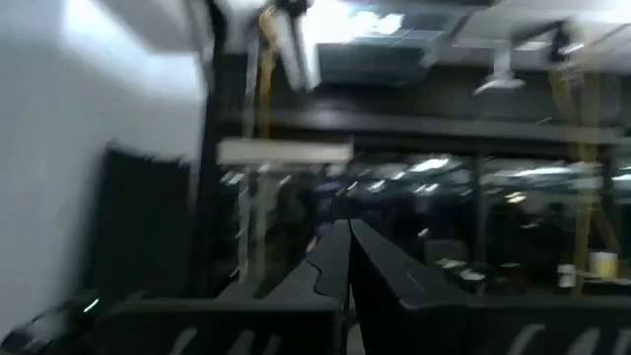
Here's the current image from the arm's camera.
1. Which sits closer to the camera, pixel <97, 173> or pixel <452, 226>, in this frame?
pixel <97, 173>
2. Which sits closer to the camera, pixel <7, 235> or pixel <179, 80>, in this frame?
pixel <7, 235>
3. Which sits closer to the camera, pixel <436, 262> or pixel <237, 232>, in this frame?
pixel <436, 262>
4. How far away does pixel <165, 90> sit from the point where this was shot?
378 cm
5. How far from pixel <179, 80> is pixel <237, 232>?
201 cm
